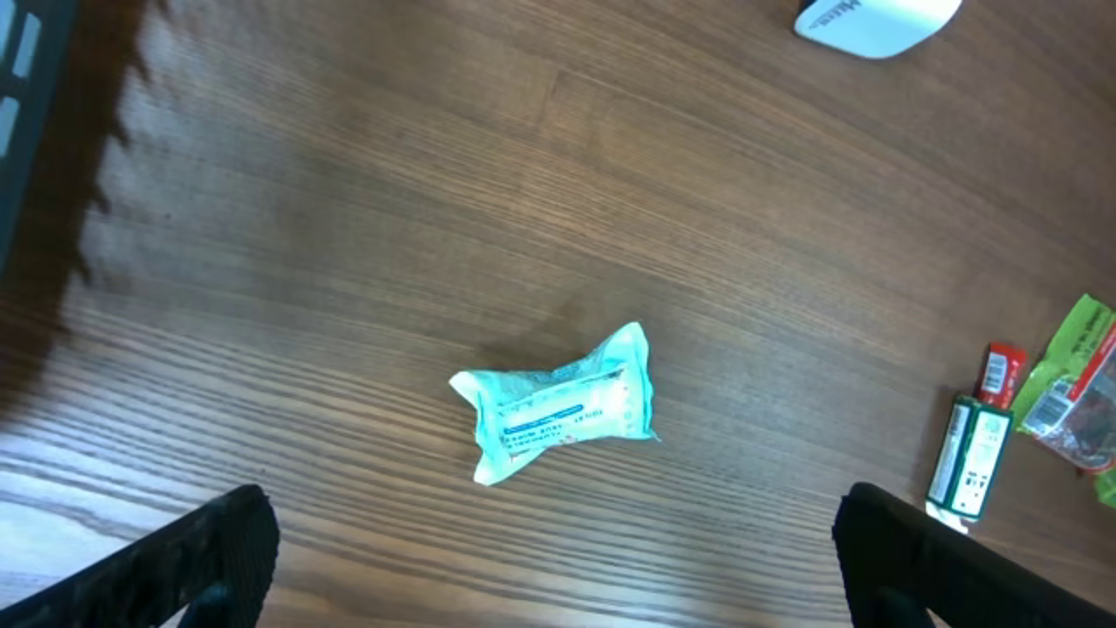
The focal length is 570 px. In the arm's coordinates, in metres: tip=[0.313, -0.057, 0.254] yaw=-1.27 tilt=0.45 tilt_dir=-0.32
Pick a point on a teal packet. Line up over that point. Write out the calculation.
Teal packet: pixel (583, 402)
Going straight down, the gripper lands at: (442, 328)
Error right in the image ≈ 0.079 m
Error up in the image ≈ -0.040 m
Image right, in the arm's axes = (cos(yaw), sin(yaw)) = (cos(-1.27), sin(-1.27)) = (0.296, -0.955)
Image up, in the arm's axes = (-sin(yaw), cos(yaw)) = (0.955, 0.296)
Move = error right × image right + error up × image up = 0.079 × (0.296, -0.955) + (-0.040) × (0.955, 0.296) = (-0.015, -0.087) m
Goal = tip + move = (0.313, -0.057) + (-0.015, -0.087) = (0.298, -0.144) m
Distance to move = √((-0.015)² + (-0.087)²) = 0.088 m
Lined up already (within 0.02 m)? 0.088 ≥ 0.02, so no
